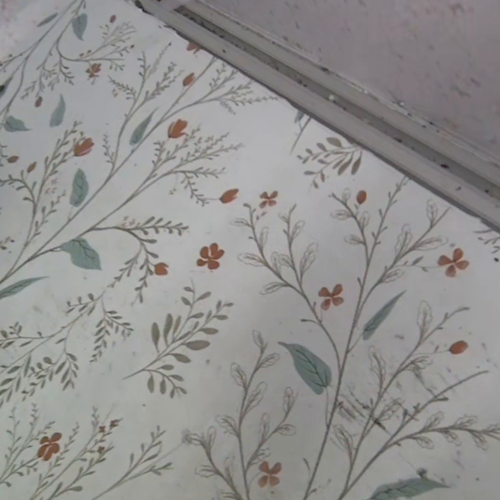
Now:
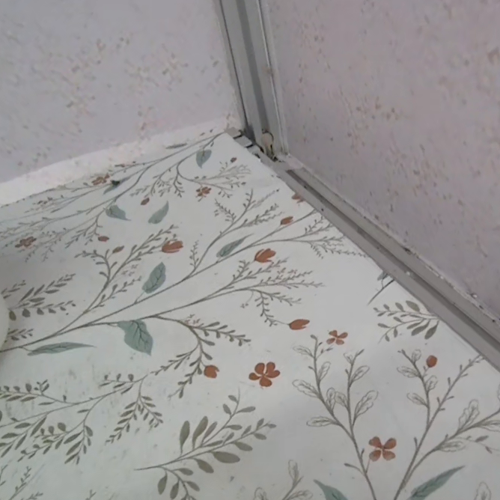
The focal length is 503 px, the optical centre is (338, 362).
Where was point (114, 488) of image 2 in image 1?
[112, 399]
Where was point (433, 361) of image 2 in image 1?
[362, 196]
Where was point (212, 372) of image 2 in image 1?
[163, 269]
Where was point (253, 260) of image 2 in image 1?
[167, 137]
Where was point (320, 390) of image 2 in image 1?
[265, 257]
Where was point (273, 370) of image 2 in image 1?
[217, 250]
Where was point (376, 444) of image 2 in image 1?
[325, 293]
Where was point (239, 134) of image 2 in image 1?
out of view
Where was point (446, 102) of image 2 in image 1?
out of view
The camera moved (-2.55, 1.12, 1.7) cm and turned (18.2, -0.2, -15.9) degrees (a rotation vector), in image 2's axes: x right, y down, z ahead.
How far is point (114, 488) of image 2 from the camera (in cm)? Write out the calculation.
Match in image 1: (112, 399)
Lens distortion: small, but non-square pixels can throw off triangulation
Depth ≈ 23.5 cm
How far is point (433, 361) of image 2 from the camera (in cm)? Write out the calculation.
Match in image 1: (362, 196)
Lens distortion: small, but non-square pixels can throw off triangulation
Depth ≈ 26.5 cm
